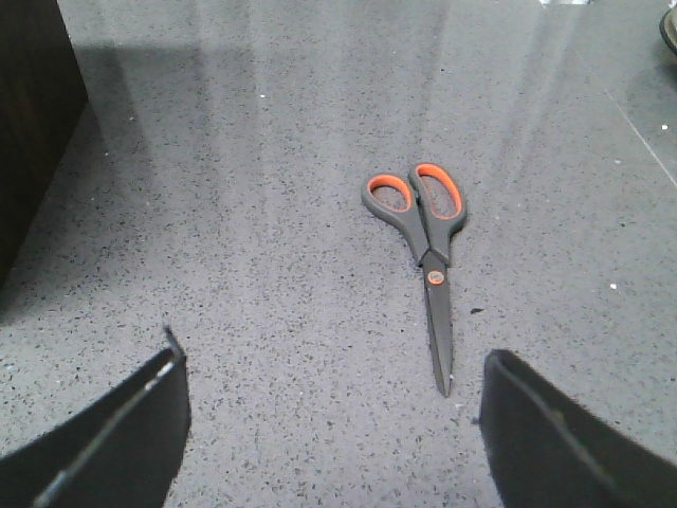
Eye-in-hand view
How much more distant from the viewpoint is pixel <408, 267> than pixel <147, 424>? Measure in cm.
~27.0 cm

Compare the depth of pixel <533, 321> and pixel <341, 457>. Which is farther?
pixel <533, 321>

So how far away from us is pixel <352, 296> in this picture? Measure in cm.
~34.2 cm

What's farther from the viewpoint: pixel <74, 218> or pixel <387, 112>?
pixel <387, 112>

Report the point-to-point distance between pixel <74, 218> and pixel <387, 112>. Measure in cm.
~28.3 cm

